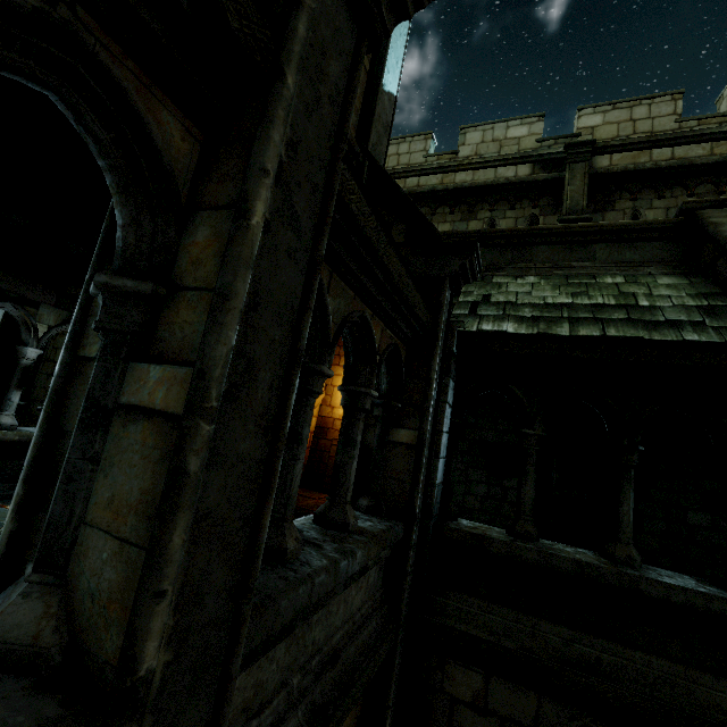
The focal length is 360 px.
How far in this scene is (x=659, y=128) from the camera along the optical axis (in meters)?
8.59

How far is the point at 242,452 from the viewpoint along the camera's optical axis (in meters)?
1.32

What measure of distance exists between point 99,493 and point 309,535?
6.37ft

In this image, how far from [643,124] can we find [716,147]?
1600 mm

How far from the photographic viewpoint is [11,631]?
1.10 meters

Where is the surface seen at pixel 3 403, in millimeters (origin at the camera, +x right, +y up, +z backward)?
(-5355, -601, -5414)

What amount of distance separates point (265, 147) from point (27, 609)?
169cm

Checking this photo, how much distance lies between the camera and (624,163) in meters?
8.70

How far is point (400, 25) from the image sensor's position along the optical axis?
586 centimetres

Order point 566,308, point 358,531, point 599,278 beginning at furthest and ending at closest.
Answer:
point 599,278 > point 566,308 > point 358,531

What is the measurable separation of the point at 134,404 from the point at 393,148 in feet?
40.3

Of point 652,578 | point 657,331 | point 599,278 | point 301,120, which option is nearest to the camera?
point 301,120

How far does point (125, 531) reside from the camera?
115 centimetres

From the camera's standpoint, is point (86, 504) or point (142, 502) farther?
point (86, 504)

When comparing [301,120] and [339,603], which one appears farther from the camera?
[339,603]

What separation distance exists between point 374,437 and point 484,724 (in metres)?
3.04

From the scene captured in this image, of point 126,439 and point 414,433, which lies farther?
point 414,433

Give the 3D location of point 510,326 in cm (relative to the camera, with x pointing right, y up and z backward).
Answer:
(184, 46, -454)

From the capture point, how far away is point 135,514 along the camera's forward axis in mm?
1151

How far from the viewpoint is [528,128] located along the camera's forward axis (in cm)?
981

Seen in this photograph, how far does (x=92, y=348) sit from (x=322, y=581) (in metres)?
1.78

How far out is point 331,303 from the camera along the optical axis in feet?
8.47

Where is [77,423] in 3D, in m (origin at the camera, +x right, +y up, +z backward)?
(-1.00, -0.21, -1.28)
